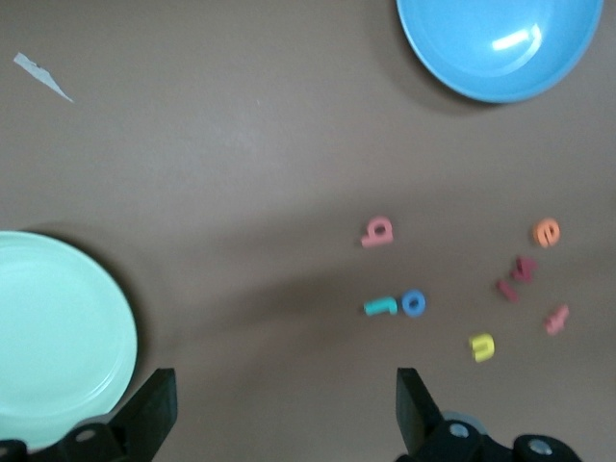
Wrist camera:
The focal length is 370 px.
Can you tell me which is farther away, the spot at pixel [412, 320] or the spot at pixel [52, 155]? Use a full sentence. Given the spot at pixel [412, 320] and the spot at pixel [52, 155], the farther one from the lens is the spot at pixel [412, 320].
For this image, determine the depth of the spot at pixel [80, 369]. Use cm. Use a full sentence. From the viewpoint of this photo, the spot at pixel [80, 369] is 34.9 centimetres away.
Depth to the spot at pixel [290, 379], please. Use cm. Use a full sentence. From the lens, the spot at pixel [290, 379] is about 38.6 centimetres away.
Need depth of the spot at pixel [274, 314] from the camera. Use cm. Use a full sentence. The spot at pixel [274, 314] has a depth from the camera of 37.4 centimetres.
Please report the distance between the lens and the spot at pixel [191, 311]. Use cm. Use a full sentence. The spot at pixel [191, 311] lies at roughly 36.3 centimetres from the camera.
What is the direct line distance between the spot at pixel [191, 311] and the spot at pixel [290, 379]? Use cm. Use a full sentence. A string stretched from the spot at pixel [191, 311] to the spot at pixel [290, 379] would measure 12.4 centimetres.
